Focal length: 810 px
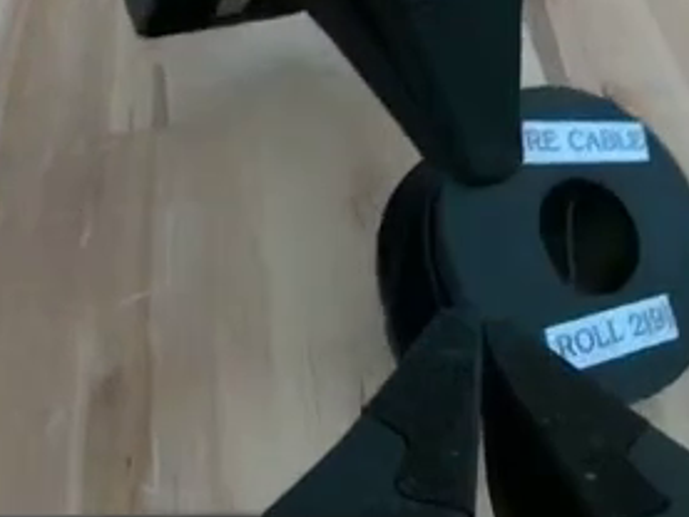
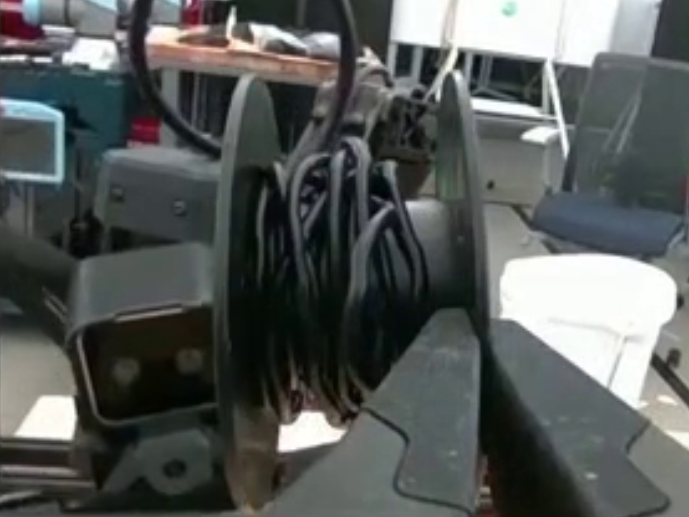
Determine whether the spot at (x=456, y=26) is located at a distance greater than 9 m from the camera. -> no
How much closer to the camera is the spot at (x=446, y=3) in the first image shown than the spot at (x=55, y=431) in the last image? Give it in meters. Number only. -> 0.705
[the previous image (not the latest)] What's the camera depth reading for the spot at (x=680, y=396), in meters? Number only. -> 0.189
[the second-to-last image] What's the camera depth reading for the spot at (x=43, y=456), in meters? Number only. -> 0.189
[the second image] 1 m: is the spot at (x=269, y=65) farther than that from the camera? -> yes
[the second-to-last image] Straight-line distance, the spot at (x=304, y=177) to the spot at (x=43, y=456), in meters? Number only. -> 0.096
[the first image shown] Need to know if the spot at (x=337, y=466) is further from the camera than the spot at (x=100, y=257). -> no
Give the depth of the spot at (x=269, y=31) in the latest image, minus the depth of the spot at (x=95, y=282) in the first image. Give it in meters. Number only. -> 2.370
